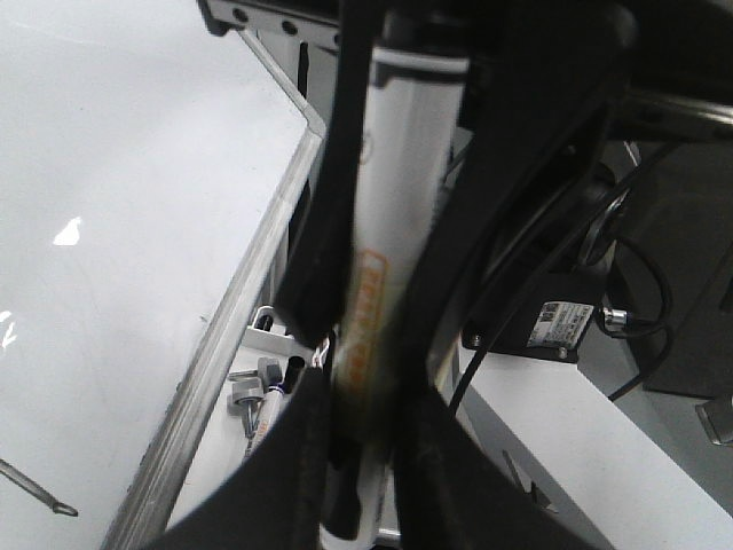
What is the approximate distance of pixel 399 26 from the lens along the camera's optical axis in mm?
75

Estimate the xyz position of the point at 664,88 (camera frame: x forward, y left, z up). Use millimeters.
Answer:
(104, -55, 30)

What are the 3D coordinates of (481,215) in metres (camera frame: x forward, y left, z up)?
(0.096, -0.019, 0.006)

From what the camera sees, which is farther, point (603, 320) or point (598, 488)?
point (603, 320)

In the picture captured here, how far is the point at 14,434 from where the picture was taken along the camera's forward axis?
0.198m

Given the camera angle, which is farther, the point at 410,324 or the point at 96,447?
the point at 96,447

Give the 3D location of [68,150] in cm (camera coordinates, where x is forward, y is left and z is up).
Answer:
(26.8, 14.1, 4.8)

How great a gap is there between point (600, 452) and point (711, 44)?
39.7cm

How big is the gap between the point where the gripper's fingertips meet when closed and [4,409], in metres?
0.152

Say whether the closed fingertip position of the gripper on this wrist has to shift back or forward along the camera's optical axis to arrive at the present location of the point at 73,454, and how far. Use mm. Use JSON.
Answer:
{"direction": "forward", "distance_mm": 97}

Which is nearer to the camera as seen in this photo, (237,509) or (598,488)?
(237,509)

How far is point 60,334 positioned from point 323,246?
17.3cm

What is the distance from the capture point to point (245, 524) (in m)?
0.064

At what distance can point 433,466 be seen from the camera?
79mm

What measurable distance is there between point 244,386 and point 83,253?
0.794 feet

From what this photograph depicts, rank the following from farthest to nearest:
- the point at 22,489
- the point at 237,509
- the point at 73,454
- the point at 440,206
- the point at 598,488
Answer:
the point at 598,488 → the point at 73,454 → the point at 22,489 → the point at 440,206 → the point at 237,509

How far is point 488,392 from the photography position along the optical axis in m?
0.439

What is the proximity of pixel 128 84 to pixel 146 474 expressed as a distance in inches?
8.41

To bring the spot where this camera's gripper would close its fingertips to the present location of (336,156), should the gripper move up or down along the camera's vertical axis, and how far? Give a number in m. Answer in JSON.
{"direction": "up", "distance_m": 0.050}

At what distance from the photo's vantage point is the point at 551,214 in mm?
112

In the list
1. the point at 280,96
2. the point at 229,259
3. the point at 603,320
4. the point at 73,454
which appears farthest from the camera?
the point at 280,96

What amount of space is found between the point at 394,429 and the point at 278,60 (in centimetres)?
47.4

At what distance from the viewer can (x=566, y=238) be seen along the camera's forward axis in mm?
349

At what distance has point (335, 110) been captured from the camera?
4.08 inches

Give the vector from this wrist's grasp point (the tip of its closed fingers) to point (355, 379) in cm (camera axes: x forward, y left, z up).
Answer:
(-1.7, 0.2, 1.0)

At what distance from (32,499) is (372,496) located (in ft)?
0.490

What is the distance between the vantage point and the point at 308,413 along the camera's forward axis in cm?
9.2
